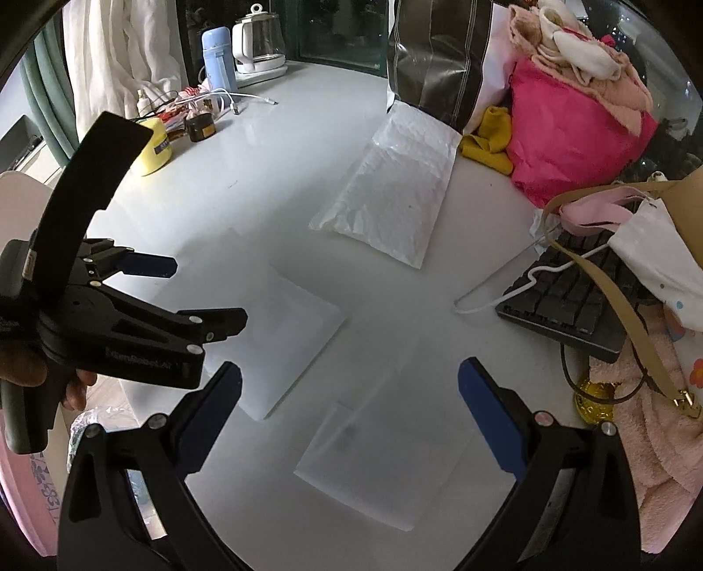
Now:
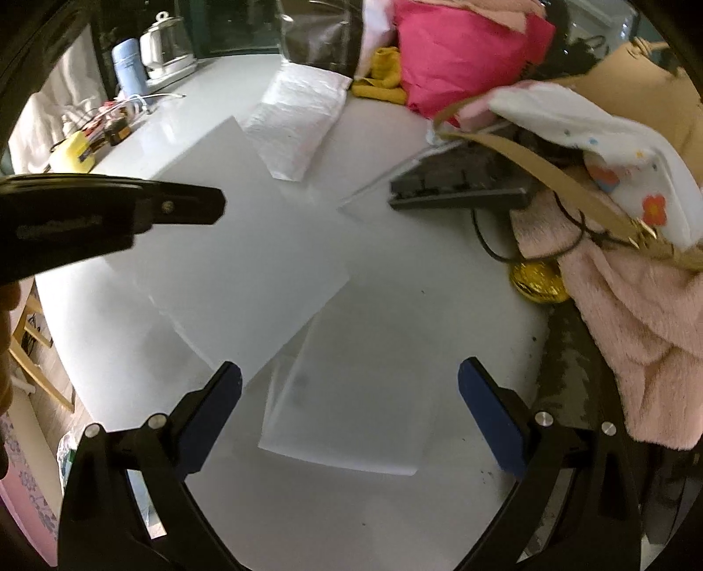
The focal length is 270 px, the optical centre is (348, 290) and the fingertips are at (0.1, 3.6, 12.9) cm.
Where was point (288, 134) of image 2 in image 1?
[408, 203]
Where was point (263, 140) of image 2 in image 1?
[383, 205]
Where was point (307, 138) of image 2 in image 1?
[426, 212]
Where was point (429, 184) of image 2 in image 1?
[540, 311]
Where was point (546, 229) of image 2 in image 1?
[616, 363]
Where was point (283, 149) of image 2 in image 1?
[404, 222]
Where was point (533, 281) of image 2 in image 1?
[588, 403]
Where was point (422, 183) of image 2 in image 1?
[534, 307]
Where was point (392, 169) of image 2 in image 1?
[502, 268]
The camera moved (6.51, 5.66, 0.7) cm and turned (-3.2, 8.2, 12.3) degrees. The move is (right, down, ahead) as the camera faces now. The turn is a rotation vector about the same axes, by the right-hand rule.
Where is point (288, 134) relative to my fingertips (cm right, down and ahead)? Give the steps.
Match in image 1: (408, 203)
Lens distortion: too large to triangulate
Estimated depth ~ 24.4 cm
Right of the camera ~ -6.4 cm
Down from the camera ~ -16.4 cm
Offset = (right, down, depth) - fingertips = (-6.4, -16.4, 24.4) - (0.1, 3.6, 12.9) = (-6.5, -20.0, 11.5) cm
Would closing now pinch that exact spot? no
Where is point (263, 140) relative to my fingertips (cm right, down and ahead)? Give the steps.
Match in image 1: (383, 205)
Lens distortion: too large to triangulate
Estimated depth ~ 23.3 cm
Right of the camera ~ -8.7 cm
Down from the camera ~ -15.2 cm
Offset = (right, down, depth) - fingertips = (-8.7, -15.2, 23.3) - (0.1, 3.6, 12.9) = (-8.8, -18.8, 10.4) cm
Would closing now pinch that exact spot? no
